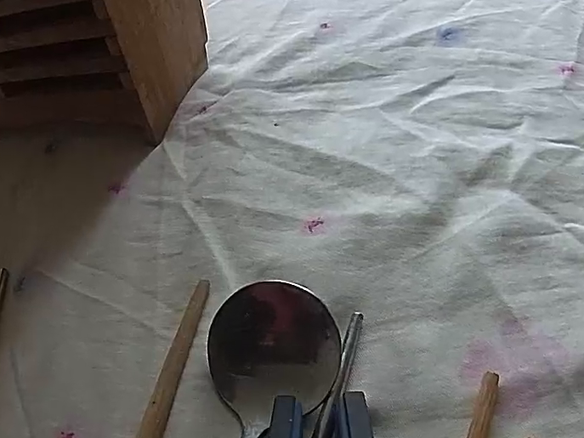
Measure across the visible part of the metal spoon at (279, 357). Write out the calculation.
Actual span ~ 3.4 cm
Opposite edges: (213, 380), (339, 337)
Span in the image = sqrt((339 - 213)**2 + (380 - 337)**2) = 133 px
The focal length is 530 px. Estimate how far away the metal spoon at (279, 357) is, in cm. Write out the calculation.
Distance from the camera = focal length * actual span / span in the image = 530 * 3.4 / 133 = 13.5 cm
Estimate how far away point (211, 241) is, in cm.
16.2
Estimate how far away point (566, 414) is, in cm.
12.0
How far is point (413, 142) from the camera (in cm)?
17.9
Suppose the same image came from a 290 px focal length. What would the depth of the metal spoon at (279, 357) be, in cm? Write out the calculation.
Distance from the camera = focal length * actual span / span in the image = 290 * 3.4 / 133 = 7.4 cm
